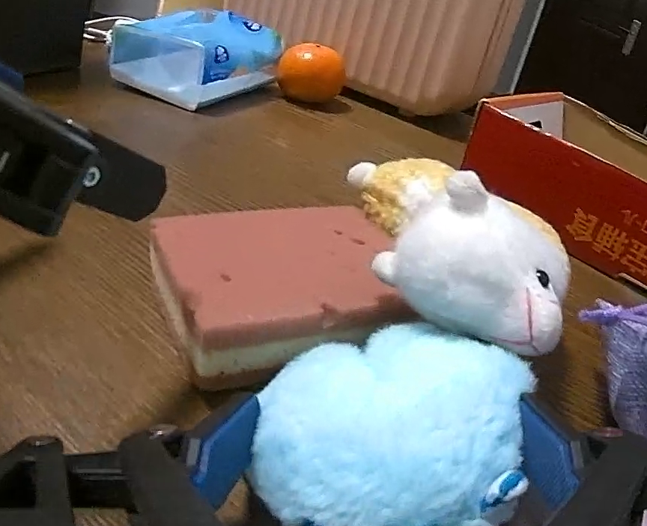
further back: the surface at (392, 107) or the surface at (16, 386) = The surface at (392, 107)
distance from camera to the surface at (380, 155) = 42.9cm
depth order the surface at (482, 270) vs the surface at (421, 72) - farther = The surface at (421, 72)
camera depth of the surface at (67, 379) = 17.9cm
